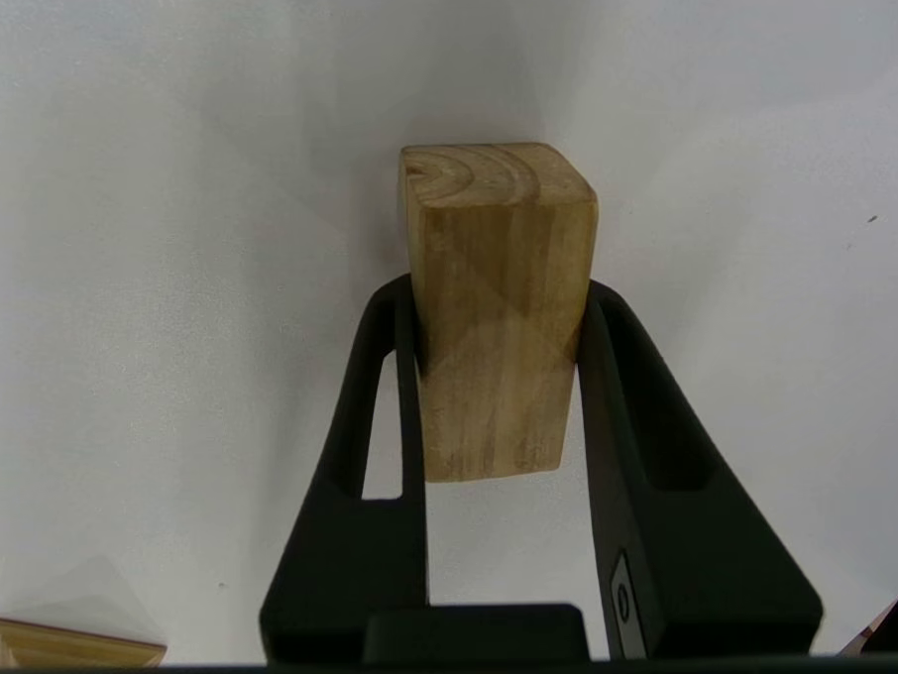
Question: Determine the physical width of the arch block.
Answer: 0.027 m.

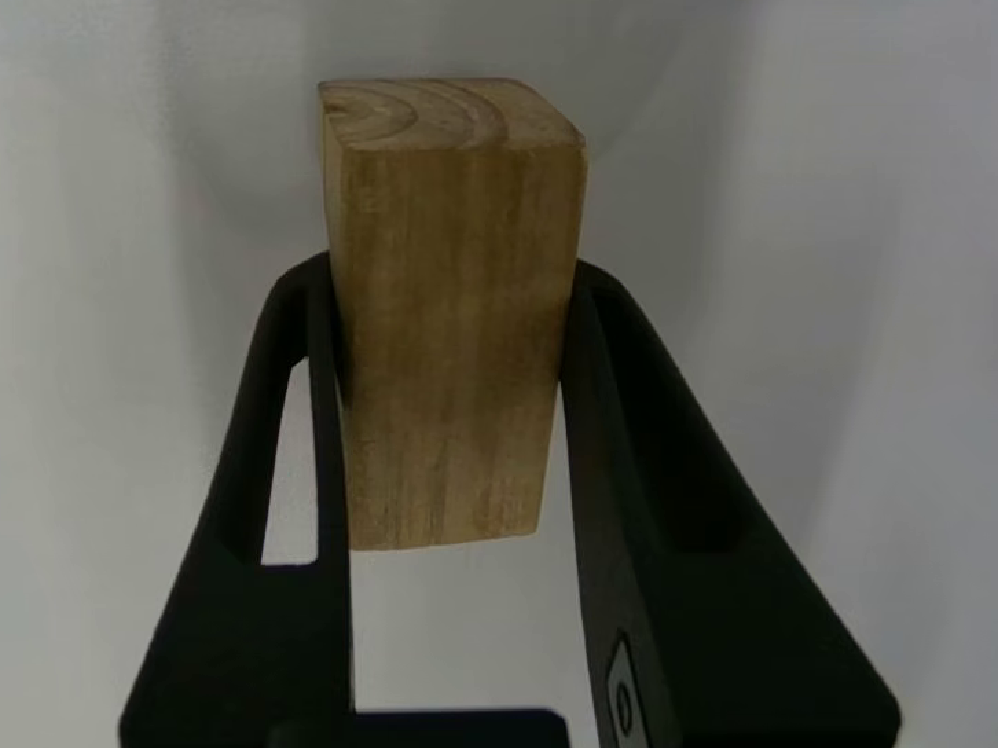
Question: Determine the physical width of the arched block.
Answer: 0.027 m.

